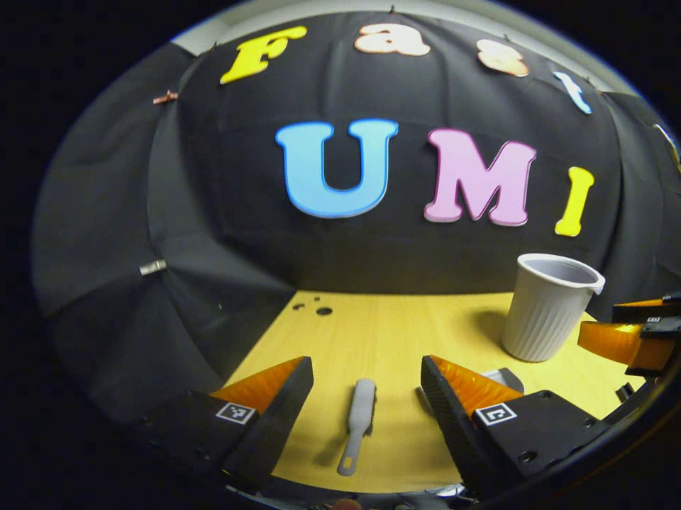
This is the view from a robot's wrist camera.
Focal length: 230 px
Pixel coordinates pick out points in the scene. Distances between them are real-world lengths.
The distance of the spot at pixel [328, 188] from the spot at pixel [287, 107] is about 0.23 m.
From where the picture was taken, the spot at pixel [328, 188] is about 0.45 m away.
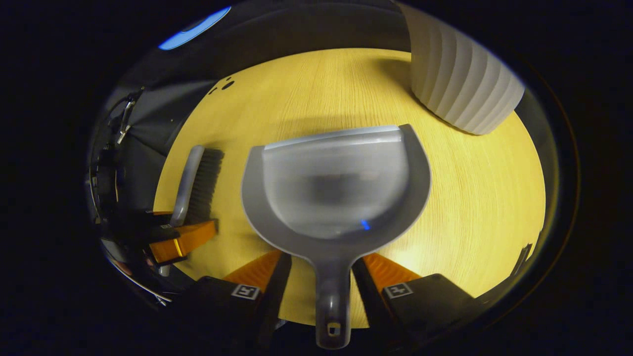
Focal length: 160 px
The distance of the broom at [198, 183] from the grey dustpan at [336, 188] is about 0.22 m.
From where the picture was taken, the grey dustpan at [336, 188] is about 0.17 m away.
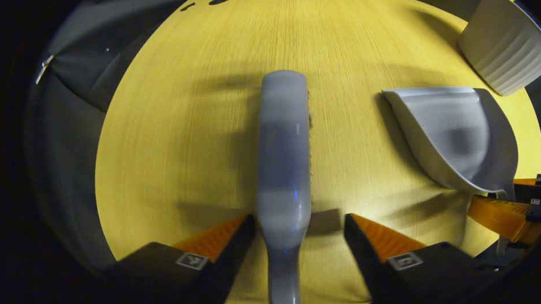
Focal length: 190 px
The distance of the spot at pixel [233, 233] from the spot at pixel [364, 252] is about 0.09 m.
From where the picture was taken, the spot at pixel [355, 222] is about 0.11 m away.
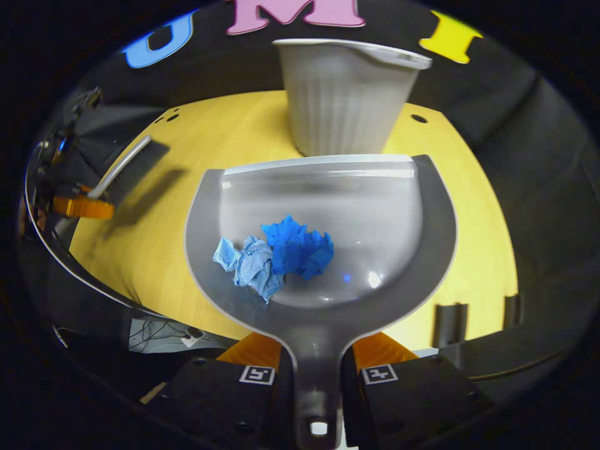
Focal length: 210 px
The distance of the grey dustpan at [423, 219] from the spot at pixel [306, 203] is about 0.10 m.
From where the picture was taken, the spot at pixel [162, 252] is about 0.19 m away.
